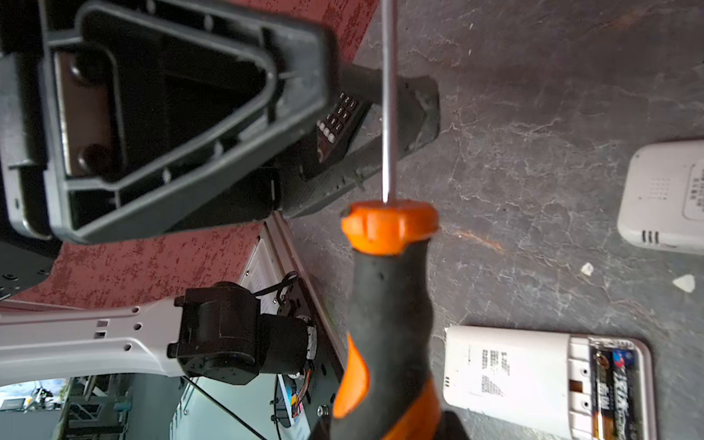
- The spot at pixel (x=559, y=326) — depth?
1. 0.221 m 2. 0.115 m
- 1. 0.221 m
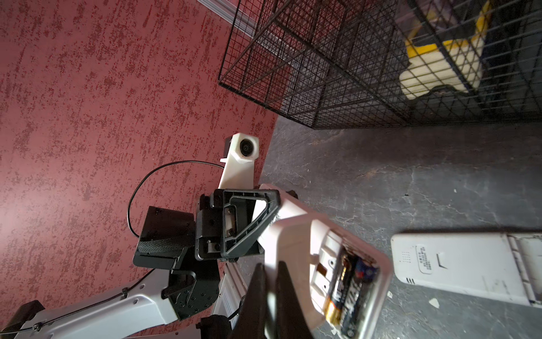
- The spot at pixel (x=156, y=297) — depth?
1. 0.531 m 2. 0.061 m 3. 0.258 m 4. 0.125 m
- 3. 0.258 m
